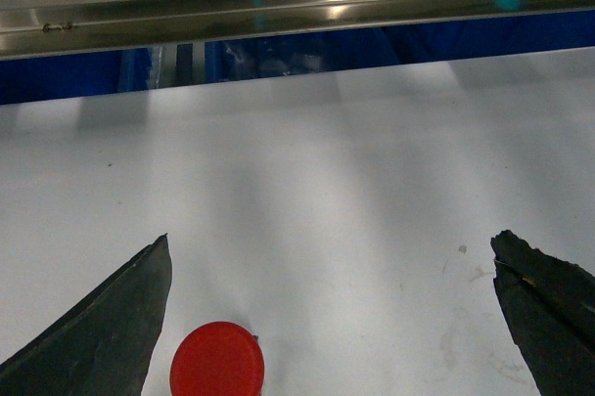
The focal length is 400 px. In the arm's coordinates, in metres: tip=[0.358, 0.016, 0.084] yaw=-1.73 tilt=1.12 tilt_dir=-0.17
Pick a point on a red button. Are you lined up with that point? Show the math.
Red button: at (217, 361)
Where the gripper would land if lowered straight down: (308, 353)
Gap right in the picture ≈ -0.038 m
Gap up in the picture ≈ -0.014 m
Picture right, in the arm's axes = (cos(yaw), sin(yaw)) = (cos(-1.73), sin(-1.73)) = (-0.159, -0.987)
Picture up, in the arm's axes = (-sin(yaw), cos(yaw)) = (0.987, -0.159)
Move = gap right × picture right + gap up × picture up = -0.038 × (-0.159, -0.987) + (-0.014) × (0.987, -0.159) = (-0.008, 0.040) m
Goal = tip + move = (0.358, 0.016) + (-0.008, 0.040) = (0.350, 0.056) m
Length of the move = √((-0.008)² + 0.040²) = 0.041 m
Lined up (within 0.02 m)? 0.041 ≥ 0.02, so no
